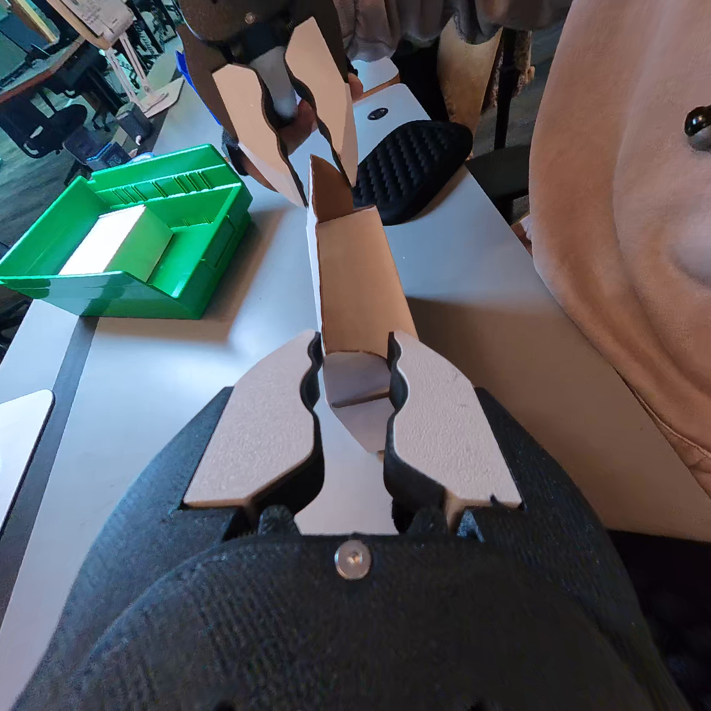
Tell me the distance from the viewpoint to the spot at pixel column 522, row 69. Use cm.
67.9 cm.
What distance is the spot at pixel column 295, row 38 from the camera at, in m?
0.182 m.
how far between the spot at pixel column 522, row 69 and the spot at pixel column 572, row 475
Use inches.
35.7 in.
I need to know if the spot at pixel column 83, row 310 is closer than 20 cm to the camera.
No.
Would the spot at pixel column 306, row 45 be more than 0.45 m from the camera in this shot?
No.
